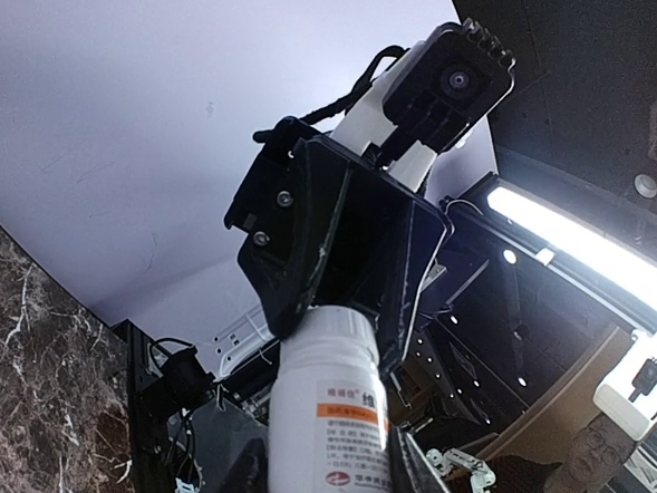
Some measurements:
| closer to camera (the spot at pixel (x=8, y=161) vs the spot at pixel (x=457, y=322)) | the spot at pixel (x=8, y=161) |
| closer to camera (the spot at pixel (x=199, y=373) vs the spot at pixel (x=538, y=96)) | the spot at pixel (x=199, y=373) |
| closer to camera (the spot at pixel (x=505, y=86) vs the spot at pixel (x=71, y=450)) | the spot at pixel (x=505, y=86) |
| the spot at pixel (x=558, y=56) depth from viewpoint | 223 centimetres |
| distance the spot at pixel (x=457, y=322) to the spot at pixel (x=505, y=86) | 597 centimetres |
